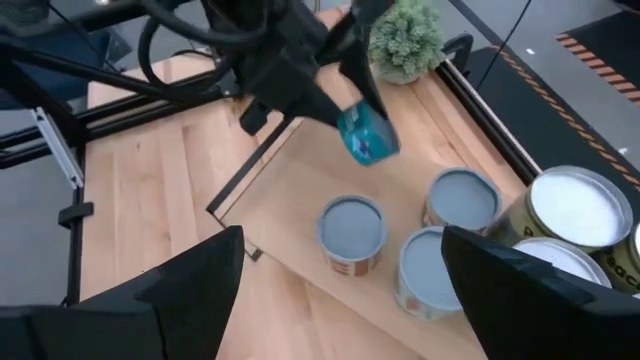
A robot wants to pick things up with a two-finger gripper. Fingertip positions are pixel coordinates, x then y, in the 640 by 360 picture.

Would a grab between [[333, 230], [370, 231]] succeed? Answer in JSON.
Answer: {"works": false, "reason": "too_narrow"}

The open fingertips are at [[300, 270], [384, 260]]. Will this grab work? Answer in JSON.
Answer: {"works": false, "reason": "blocked"}

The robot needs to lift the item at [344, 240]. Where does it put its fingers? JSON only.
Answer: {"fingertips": [[309, 241], [394, 233]]}

